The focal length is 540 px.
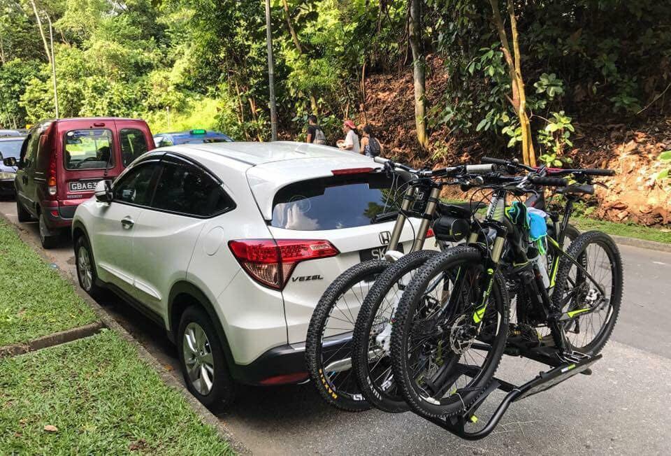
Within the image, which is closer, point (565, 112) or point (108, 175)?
point (108, 175)

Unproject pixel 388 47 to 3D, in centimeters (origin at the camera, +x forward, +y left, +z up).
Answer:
(1659, -162, 554)

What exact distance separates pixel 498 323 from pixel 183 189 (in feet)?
8.18

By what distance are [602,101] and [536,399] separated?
379 inches

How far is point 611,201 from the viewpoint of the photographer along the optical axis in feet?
34.0

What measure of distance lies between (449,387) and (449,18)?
11.4m

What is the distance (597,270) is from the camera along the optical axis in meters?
3.94

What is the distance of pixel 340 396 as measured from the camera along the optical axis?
2951mm

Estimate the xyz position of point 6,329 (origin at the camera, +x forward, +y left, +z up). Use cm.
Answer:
(458, 279, -86)

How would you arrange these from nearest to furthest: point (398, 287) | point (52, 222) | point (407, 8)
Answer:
point (398, 287), point (52, 222), point (407, 8)

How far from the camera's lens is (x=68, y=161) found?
26.7 ft

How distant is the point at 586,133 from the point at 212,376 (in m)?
10.4

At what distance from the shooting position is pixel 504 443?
3248 millimetres

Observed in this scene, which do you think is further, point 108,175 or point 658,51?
point 658,51

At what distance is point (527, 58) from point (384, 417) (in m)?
10.4

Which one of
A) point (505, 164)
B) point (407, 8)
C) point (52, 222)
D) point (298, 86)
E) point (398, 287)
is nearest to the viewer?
point (398, 287)

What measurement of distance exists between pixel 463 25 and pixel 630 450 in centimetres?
1078

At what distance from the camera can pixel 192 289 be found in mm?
3598

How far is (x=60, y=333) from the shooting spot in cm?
448

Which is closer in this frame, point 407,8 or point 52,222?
point 52,222

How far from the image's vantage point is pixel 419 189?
309 centimetres

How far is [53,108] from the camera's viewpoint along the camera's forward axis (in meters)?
40.2

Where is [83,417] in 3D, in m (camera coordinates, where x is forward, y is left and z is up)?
(3.27, 1.52, -1.14)
